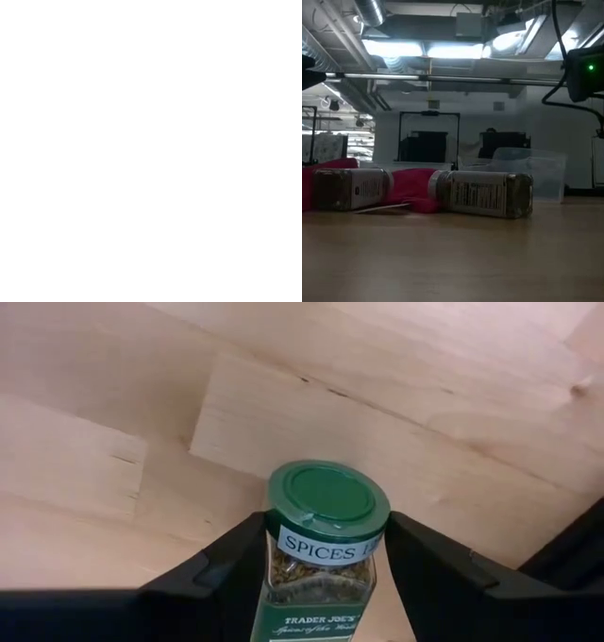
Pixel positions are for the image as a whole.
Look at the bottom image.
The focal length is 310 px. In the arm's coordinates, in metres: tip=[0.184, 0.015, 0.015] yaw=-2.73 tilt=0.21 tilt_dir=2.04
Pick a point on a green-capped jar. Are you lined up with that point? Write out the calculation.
Green-capped jar: pixel (325, 538)
Where the gripper would land: (331, 524)
Error right in the image ~ -0.003 m
Error up in the image ~ 0.009 m, ignoring height (the point only appears below the landing spot because of the viewpoint)
Image right, in the arm's axes = (cos(yaw), sin(yaw)) = (cos(-2.73), sin(-2.73)) = (-0.916, -0.400)
Image up, in the arm's axes = (-sin(yaw), cos(yaw)) = (0.400, -0.916)
Move = error right * image right + error up * image up = -0.003 * (-0.916, -0.400) + 0.009 * (0.400, -0.916) = (0.006, -0.007) m
Goal = tip + move = (0.184, 0.015) + (0.006, -0.007) = (0.190, 0.008) m
Length of the move = sqrt(0.006**2 + (-0.007)**2) = 0.009 m
Lined up (within 0.02 m)? 0.009 < 0.02, so yes
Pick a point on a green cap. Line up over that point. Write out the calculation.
Green cap: pixel (328, 495)
Where the gripper would land: (331, 524)
Error right in the image ~ -0.001 m
Error up in the image ~ 0.010 m
Image right, in the arm's axes = (cos(yaw), sin(yaw)) = (cos(-2.73), sin(-2.73)) = (-0.916, -0.400)
Image up, in the arm's axes = (-sin(yaw), cos(yaw)) = (0.400, -0.916)
Move = error right * image right + error up * image up = -0.001 * (-0.916, -0.400) + 0.010 * (0.400, -0.916) = (0.005, -0.009) m
Goal = tip + move = (0.184, 0.015) + (0.005, -0.009) = (0.189, 0.006) m
Length of the move = sqrt(0.005**2 + (-0.009)**2) = 0.010 m
Lined up already (within 0.02 m)? 0.010 < 0.02, so yes
